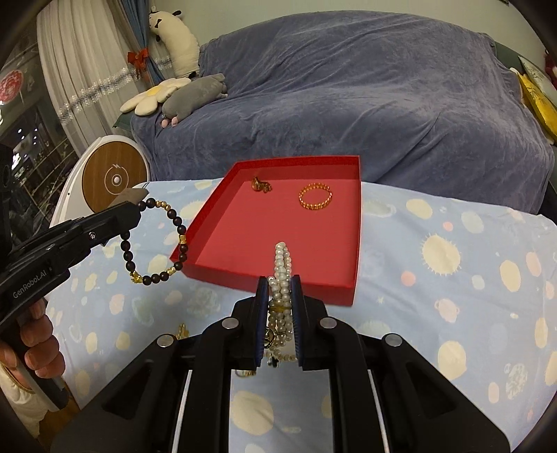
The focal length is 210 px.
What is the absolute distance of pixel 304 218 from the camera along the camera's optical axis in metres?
0.328

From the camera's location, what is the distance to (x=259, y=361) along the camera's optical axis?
67 mm

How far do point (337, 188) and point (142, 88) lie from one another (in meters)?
1.765

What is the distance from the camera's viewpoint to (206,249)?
0.330 m

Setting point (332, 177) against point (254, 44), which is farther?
point (254, 44)

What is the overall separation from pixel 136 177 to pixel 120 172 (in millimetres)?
120

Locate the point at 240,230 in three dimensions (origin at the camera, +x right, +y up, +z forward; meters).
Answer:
(-0.061, -0.006, 0.343)

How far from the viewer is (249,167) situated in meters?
0.409

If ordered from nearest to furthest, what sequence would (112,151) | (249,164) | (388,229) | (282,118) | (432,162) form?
(388,229) → (249,164) → (432,162) → (282,118) → (112,151)

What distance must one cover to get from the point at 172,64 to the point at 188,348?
2077 mm

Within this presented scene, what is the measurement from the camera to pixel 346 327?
0.074 m

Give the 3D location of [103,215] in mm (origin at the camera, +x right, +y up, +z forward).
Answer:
(-110, 7, 101)

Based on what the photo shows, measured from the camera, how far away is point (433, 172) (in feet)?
1.932

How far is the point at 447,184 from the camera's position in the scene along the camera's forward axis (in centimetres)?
57.8

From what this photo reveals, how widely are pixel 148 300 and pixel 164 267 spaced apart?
6.5cm

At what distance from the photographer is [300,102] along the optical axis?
2.422 ft

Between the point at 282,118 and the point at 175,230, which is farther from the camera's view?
the point at 282,118
